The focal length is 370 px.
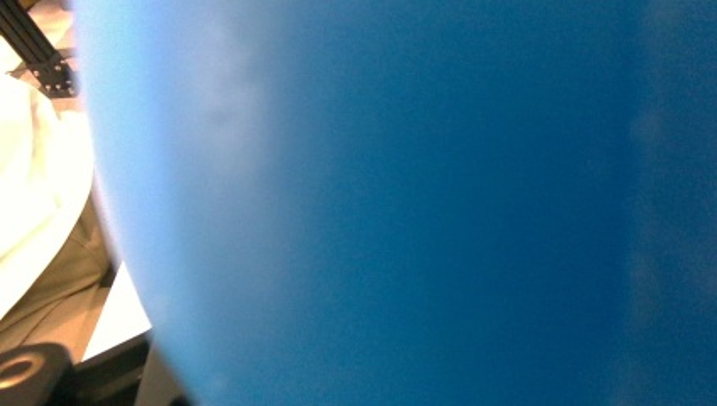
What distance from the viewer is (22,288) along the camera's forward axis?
0.257 metres

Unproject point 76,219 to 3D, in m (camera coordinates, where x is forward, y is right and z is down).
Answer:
(0.301, -0.232, 0.014)

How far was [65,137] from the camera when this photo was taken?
0.351m

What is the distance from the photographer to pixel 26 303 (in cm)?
27.3

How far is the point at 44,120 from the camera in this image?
1.158ft

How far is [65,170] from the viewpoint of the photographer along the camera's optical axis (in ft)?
1.107

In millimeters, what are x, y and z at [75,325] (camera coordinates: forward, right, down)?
(280, -217, 95)

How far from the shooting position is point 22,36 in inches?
49.51

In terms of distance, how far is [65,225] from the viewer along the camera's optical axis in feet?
0.967

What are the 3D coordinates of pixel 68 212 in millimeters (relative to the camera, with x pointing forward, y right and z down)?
(304, -242, 8)

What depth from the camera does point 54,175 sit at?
33.3cm

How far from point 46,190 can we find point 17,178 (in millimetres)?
23

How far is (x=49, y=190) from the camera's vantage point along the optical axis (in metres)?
0.321
